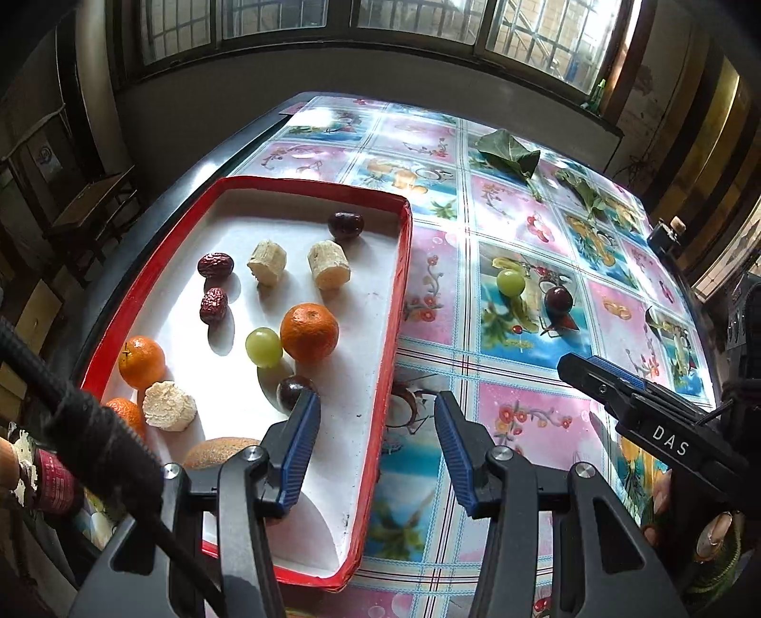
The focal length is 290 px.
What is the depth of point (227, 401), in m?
0.164
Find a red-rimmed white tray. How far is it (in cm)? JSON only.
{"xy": [315, 545], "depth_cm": 12.7}
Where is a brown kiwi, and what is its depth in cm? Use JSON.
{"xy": [207, 453], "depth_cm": 11.4}
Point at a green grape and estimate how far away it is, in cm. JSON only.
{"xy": [262, 344], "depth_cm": 16.7}
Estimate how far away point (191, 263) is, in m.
0.220
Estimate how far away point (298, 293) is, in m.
0.215
